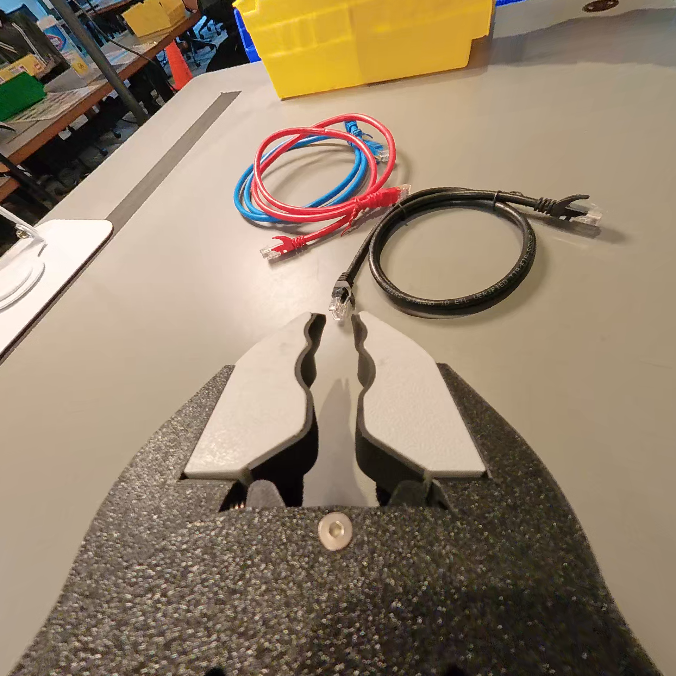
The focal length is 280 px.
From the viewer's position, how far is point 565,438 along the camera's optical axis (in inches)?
5.44

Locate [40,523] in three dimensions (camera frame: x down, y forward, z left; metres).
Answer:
(0.118, 0.180, 0.189)

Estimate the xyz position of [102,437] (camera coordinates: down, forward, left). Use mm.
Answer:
(71, 202, 168)

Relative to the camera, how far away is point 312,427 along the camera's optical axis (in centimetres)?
7.6

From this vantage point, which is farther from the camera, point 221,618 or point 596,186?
point 596,186

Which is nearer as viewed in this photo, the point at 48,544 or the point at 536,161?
the point at 48,544

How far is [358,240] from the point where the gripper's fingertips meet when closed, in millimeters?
124

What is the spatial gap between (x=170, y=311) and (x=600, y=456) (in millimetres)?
307

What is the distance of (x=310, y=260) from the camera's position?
244mm

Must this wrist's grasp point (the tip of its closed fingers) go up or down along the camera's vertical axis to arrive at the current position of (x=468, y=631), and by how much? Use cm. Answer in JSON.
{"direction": "down", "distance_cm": 5.1}

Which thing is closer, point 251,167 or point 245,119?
point 251,167

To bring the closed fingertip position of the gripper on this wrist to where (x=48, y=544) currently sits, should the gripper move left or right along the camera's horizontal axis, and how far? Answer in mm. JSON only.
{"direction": "left", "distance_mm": 176}

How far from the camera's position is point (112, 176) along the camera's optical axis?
44.0 centimetres

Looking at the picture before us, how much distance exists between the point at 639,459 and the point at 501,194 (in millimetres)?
182

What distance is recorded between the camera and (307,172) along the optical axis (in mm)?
313

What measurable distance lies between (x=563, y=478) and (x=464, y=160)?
0.863 ft

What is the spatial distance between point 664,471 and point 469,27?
436 millimetres

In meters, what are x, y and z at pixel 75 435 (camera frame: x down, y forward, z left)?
(0.072, 0.209, 0.193)

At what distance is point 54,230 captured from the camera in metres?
0.383

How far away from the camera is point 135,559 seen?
4.9 centimetres

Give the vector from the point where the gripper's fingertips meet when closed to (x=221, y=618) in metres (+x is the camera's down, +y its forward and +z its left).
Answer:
(0.050, -0.103, 0.016)

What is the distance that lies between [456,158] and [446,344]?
7.76 inches

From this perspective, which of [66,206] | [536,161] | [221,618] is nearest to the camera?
[221,618]

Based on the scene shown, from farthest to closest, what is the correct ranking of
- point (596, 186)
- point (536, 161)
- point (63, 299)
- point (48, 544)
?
point (63, 299) > point (536, 161) > point (596, 186) > point (48, 544)

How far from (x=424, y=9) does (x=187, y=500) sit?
0.474 metres

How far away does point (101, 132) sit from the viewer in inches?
56.63

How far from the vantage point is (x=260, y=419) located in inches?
2.95
